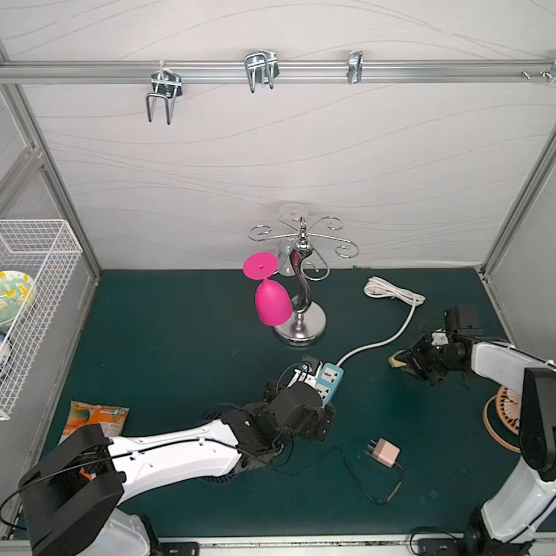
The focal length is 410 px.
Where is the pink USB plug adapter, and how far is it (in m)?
(383, 450), 0.866 m
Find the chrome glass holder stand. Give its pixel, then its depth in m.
(306, 324), 1.120 m
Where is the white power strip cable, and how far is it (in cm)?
(374, 287), 115.9 cm
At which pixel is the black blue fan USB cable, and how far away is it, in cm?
(342, 450), 88.5 cm
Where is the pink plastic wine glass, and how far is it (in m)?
(273, 304), 0.933 m
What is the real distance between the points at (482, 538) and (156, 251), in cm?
102.4
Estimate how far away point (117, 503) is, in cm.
43.3
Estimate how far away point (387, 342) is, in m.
1.062
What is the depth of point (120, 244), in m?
1.184
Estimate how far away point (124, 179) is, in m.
1.029
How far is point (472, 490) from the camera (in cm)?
83.7
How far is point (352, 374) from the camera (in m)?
1.021
